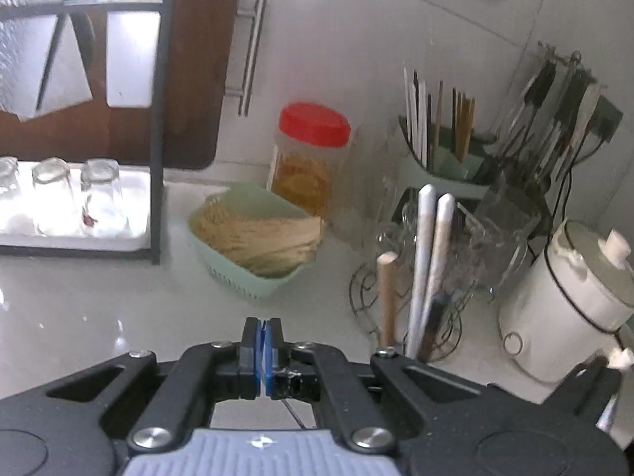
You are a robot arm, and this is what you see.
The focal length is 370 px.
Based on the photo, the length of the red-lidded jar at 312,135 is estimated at 14.0 cm.
